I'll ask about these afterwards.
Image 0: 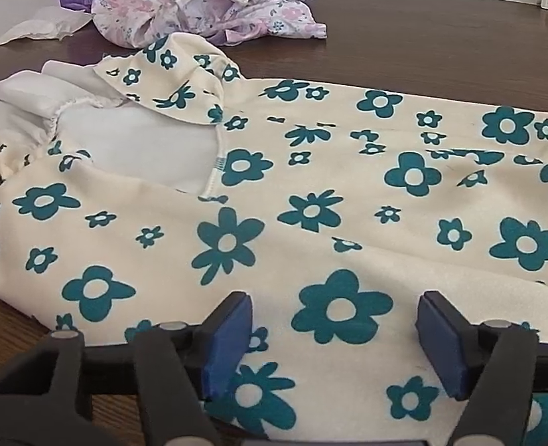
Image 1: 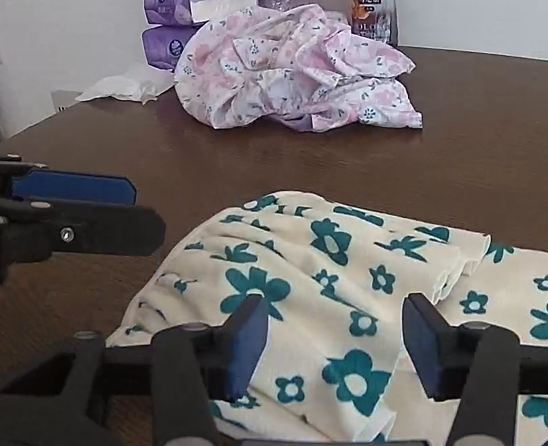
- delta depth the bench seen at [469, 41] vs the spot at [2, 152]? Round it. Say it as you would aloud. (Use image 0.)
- Eighteen centimetres.
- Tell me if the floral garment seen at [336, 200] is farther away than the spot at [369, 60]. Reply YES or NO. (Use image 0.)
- NO.
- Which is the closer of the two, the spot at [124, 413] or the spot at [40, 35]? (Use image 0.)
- The spot at [124, 413].
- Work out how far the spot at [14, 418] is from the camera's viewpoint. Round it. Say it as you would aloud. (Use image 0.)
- Six centimetres.
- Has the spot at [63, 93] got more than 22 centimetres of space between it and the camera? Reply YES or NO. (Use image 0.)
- YES.
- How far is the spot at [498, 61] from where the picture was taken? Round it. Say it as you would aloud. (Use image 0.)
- Thirty-nine centimetres.
